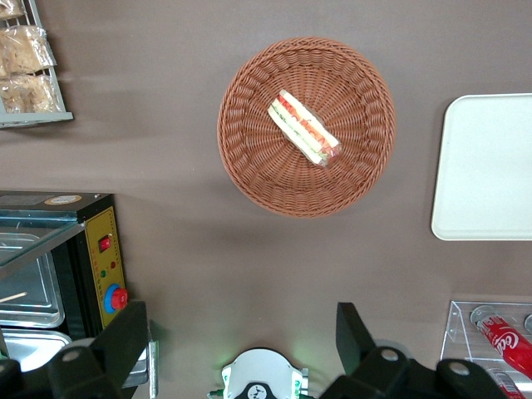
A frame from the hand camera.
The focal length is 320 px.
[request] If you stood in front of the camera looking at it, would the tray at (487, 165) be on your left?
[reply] yes
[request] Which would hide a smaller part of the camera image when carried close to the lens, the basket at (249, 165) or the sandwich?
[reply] the sandwich
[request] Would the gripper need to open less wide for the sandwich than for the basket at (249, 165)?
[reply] yes
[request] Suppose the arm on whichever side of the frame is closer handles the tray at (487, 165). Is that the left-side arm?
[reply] no
